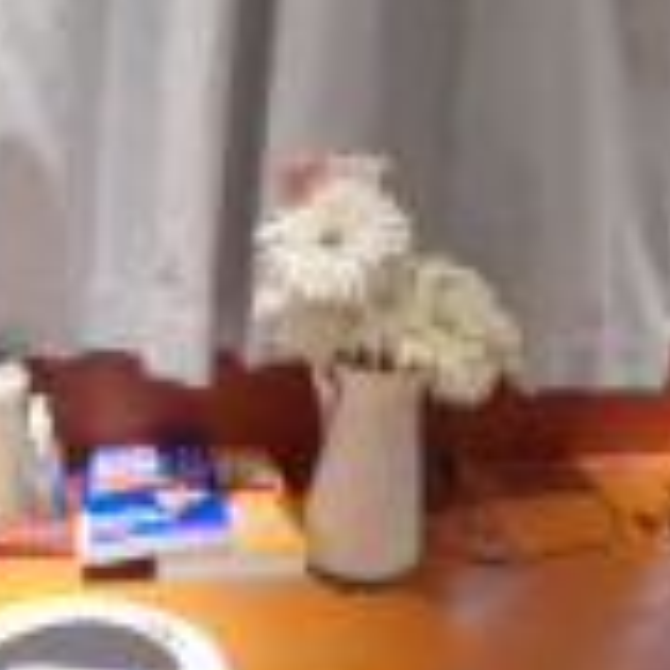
the surface at (x=405, y=591) vs the surface at (x=450, y=465) closest ... surface at (x=405, y=591)
distance camera to the surface at (x=413, y=450) (metres) ... 0.622
the surface at (x=100, y=368) depth from viewpoint (metres) ... 0.720
the surface at (x=532, y=189) range from camera (metres) ... 0.684
